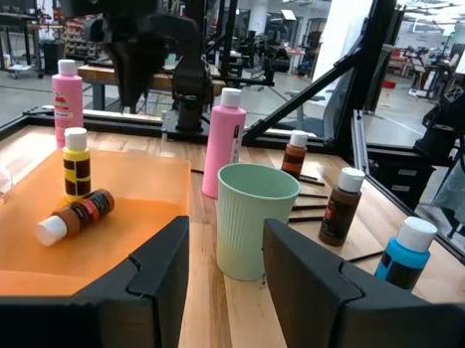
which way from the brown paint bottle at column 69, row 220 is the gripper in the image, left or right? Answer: right
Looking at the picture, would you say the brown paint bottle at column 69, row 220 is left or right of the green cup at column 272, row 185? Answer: left
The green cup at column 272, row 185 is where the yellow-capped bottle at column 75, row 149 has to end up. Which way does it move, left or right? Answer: right
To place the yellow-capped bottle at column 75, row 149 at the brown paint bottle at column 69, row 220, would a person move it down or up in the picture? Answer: down
